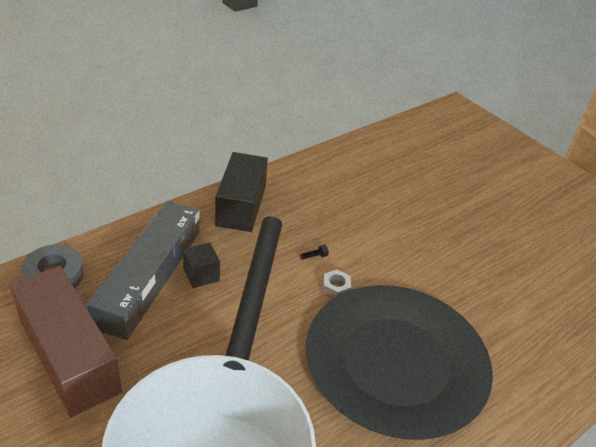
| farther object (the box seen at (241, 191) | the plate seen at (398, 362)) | the box |
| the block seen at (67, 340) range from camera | 63.0 cm |
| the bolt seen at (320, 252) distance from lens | 82.4 cm |
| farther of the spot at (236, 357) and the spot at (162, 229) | the spot at (162, 229) |
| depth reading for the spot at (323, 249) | 82.2 cm |
